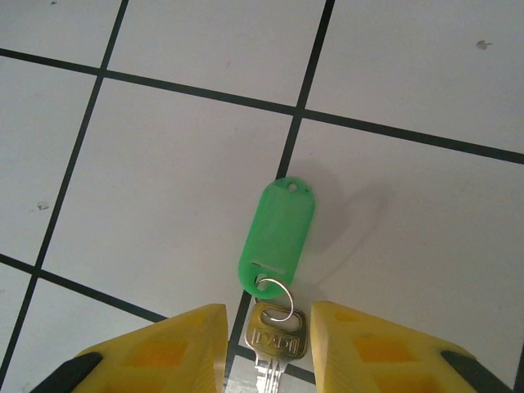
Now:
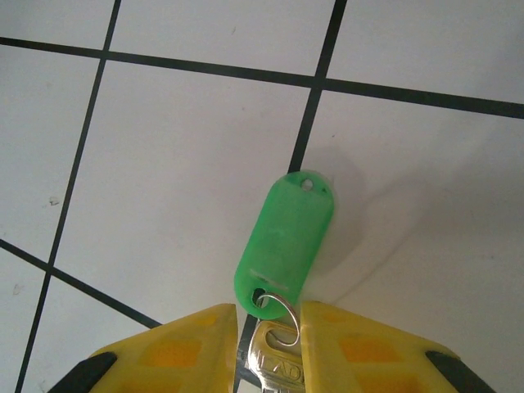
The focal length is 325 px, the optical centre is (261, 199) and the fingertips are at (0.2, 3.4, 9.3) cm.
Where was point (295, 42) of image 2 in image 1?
[279, 79]
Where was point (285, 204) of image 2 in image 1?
[276, 204]
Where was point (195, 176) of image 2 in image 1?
[191, 183]
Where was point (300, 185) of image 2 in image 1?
[286, 188]
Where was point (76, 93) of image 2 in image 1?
[70, 105]
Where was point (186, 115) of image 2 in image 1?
[183, 131]
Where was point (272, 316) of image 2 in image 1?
[270, 296]
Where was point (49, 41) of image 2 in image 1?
[42, 55]
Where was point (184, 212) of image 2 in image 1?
[182, 214]
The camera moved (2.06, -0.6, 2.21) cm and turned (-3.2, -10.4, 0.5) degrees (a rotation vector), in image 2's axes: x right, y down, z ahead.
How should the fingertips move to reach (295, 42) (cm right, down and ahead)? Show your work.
In image 1: (279, 79)
Lens distortion: small
With the camera's turn undone = (279, 79) rotated by (3.2, 10.4, -0.5) degrees = (339, 54)
Disparity in x = 339 - 295 = 44 px
Pixels from centre = 339 - 261 = 78 px
Depth = (focal length * move right - pixels from centre * move ahead) / disparity = (325 * 2.06 - 78 * 2.21) / 44 = (669.5 - 172.38) / 44 = 497.12 / 44 = 11.3 cm
Right of the camera = (x - centre x) * depth / focal length = (295 - 261) * 11.3 / 325 = 1.2 cm
Down from the camera = (y - centre y) * depth / focal length = (42 - 199) * 11.3 / 325 = -5.5 cm
Offset = (right, down, depth) - fingertips = (1.2, -5.5, 11.3) - (0.2, 3.4, 9.3) = (1.0, -8.9, 2.0) cm
Between the fingers? no
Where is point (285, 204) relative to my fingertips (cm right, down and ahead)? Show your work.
In image 1: (276, 204)
Lens distortion: small
With the camera's turn undone = (276, 204) rotated by (3.2, 10.4, -0.5) degrees = (336, 185)
Disparity in x = 336 - 285 = 51 px
Pixels from centre = 336 - 261 = 75 px
Depth = (focal length * move right - pixels from centre * move ahead) / disparity = (325 * 2.06 - 75 * 2.21) / 51 = (669.5 - 165.75) / 51 = 503.75 / 51 = 9.9 cm
Right of the camera = (x - centre x) * depth / focal length = (285 - 261) * 9.9 / 325 = 0.7 cm
Down from the camera = (y - centre y) * depth / focal length = (204 - 199) * 9.9 / 325 = 0.2 cm
Offset = (right, down, depth) - fingertips = (0.7, 0.2, 9.9) - (0.2, 3.4, 9.3) = (0.5, -3.2, 0.6) cm
Between the fingers? no
